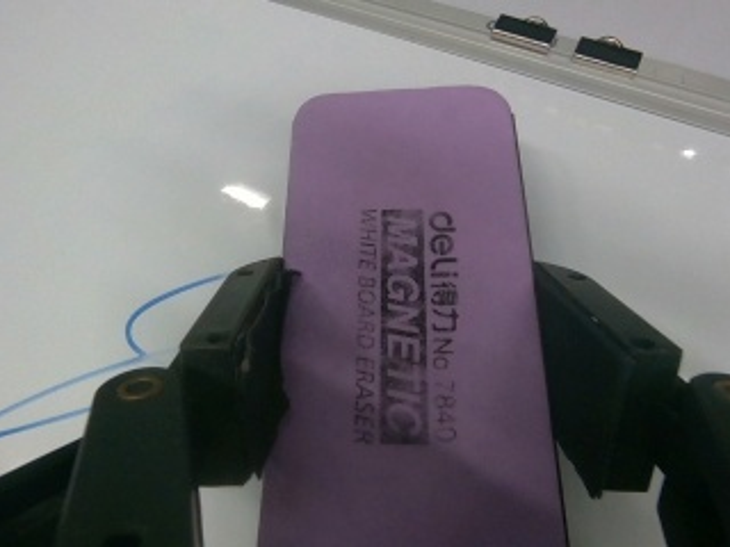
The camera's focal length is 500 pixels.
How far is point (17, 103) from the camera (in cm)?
16.4
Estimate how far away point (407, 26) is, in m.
0.159
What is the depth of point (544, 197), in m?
0.133
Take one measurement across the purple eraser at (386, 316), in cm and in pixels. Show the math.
Real size ≈ 4.2 cm
Endpoints: (288, 316), (534, 316)
Size in pixels = 534 - 288 = 246 px
